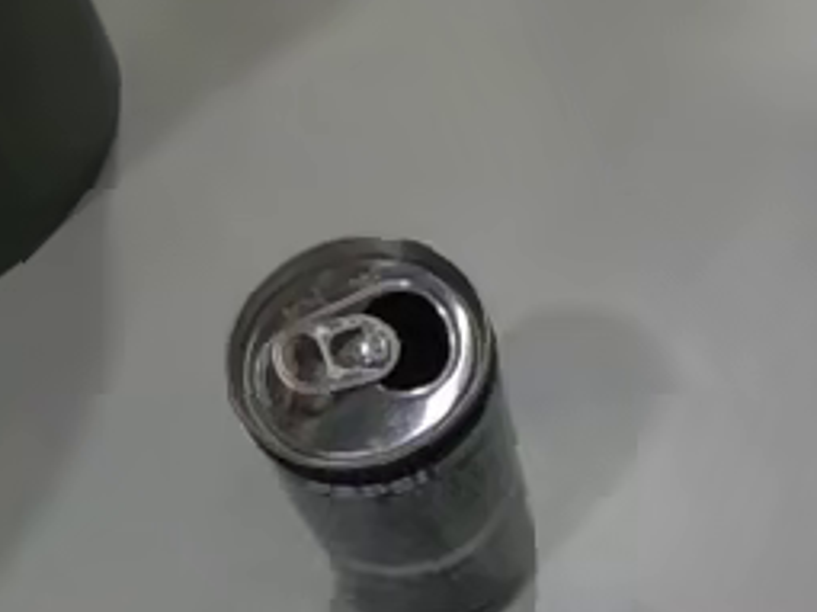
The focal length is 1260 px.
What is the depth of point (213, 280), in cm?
38.3
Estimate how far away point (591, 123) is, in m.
0.404
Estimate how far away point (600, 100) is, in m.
0.409
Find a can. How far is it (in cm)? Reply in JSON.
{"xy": [386, 398], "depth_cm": 24.4}
